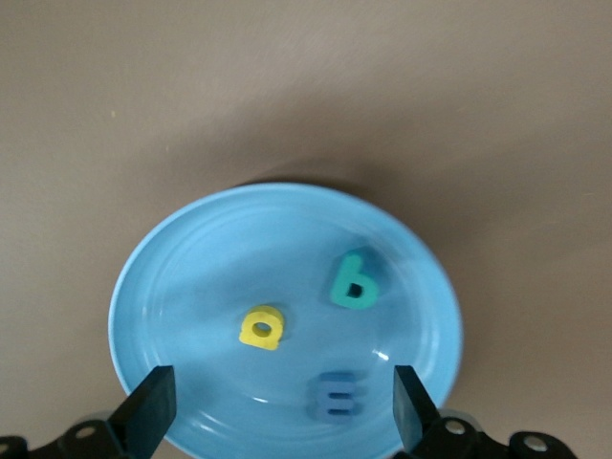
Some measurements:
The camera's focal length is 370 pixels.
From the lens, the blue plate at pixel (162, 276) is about 8.3 inches away.
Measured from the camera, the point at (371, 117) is 7.5 inches away.
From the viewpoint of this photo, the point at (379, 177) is 7.9 inches away.
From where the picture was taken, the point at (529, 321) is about 8.9 inches away.
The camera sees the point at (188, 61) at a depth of 7.2 inches.
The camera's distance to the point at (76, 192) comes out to 8.1 inches.
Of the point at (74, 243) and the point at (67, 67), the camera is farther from the point at (74, 243).
